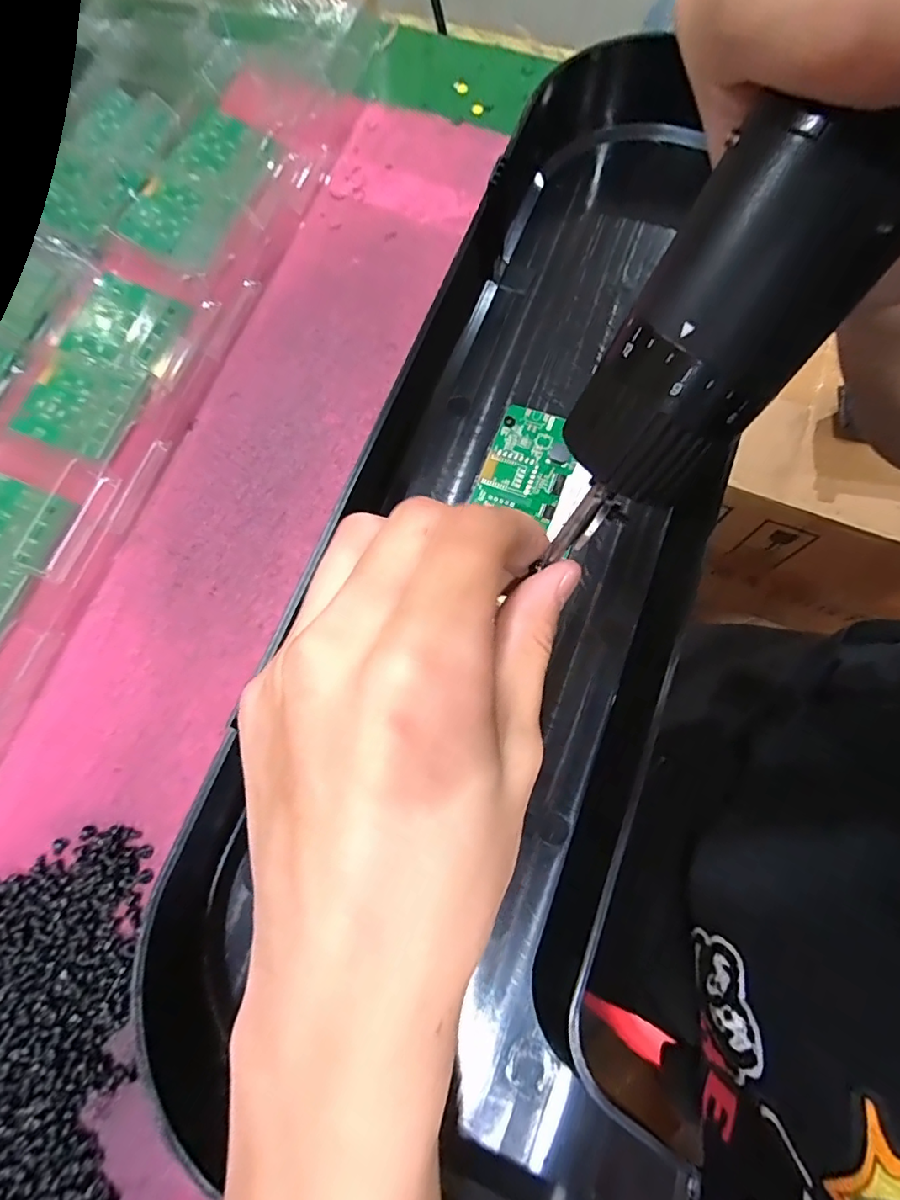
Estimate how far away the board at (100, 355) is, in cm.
26.4
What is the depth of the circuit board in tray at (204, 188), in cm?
29.2
